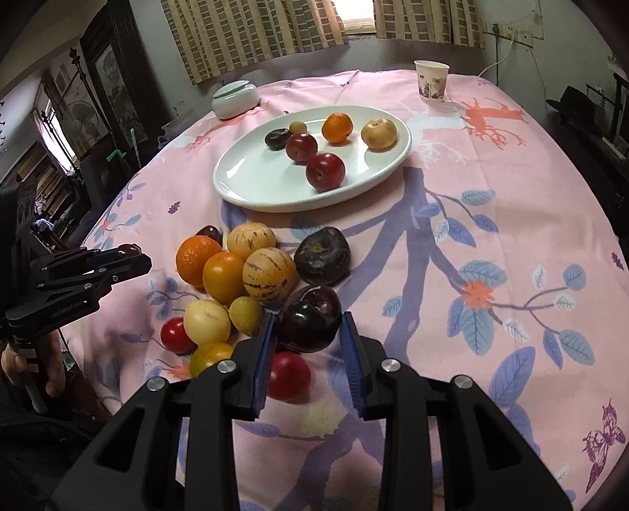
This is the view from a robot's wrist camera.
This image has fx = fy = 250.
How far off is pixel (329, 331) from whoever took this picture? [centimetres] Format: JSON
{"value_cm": 11.0}
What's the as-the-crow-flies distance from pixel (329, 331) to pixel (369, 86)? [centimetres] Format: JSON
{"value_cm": 60.4}
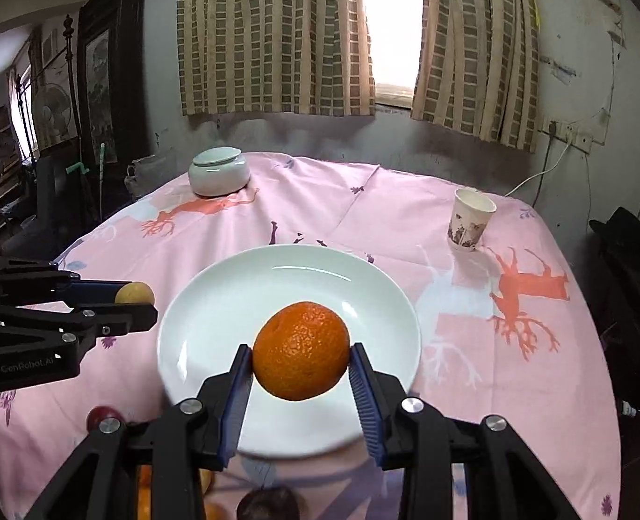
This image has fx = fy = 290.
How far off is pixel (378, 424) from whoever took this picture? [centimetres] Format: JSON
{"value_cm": 6.8}
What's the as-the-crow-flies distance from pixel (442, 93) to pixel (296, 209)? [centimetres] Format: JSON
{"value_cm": 73.1}
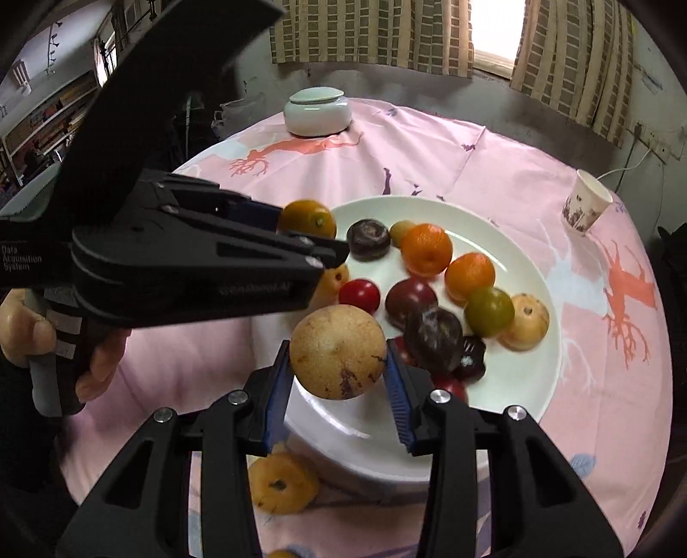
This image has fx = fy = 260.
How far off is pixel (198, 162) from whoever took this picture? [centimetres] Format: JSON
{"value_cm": 41.0}
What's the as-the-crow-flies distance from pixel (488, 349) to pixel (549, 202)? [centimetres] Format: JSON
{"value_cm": 31.2}
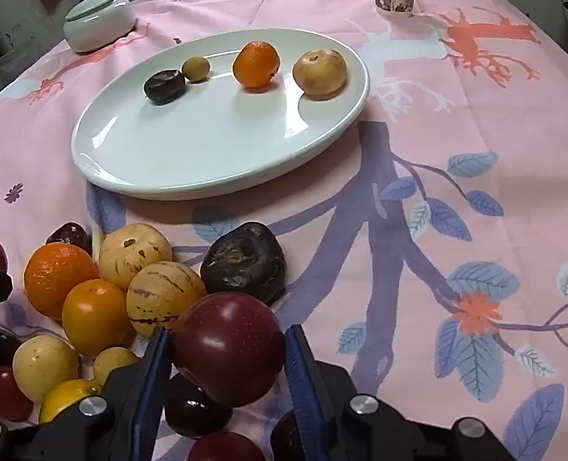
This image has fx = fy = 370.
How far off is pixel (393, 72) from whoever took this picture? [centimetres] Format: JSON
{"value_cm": 32.3}
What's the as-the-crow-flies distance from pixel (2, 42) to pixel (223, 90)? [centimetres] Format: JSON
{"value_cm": 170.8}
